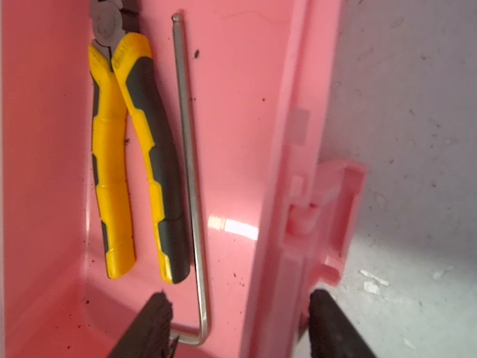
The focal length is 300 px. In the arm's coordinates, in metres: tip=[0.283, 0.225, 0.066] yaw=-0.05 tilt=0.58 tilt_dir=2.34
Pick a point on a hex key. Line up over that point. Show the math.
Hex key: at (190, 174)
Spot straight below the gripper: (283, 246)
Gap right in the image ≈ -0.048 m
Gap up in the image ≈ 0.030 m
Image right, in the arm's axes = (cos(yaw), sin(yaw)) = (cos(-0.05), sin(-0.05)) = (0.999, -0.050)
Image up, in the arm's axes = (-sin(yaw), cos(yaw)) = (0.050, 0.999)
Move = gap right × image right + gap up × image up = -0.048 × (0.999, -0.050) + 0.030 × (0.050, 0.999) = (-0.046, 0.032) m
Goal = tip + move = (0.283, 0.225) + (-0.046, 0.032) = (0.237, 0.257) m
Length of the move = √((-0.046)² + 0.032²) = 0.056 m
Lined up before the move (within 0.02 m)? 0.056 ≥ 0.02, so no
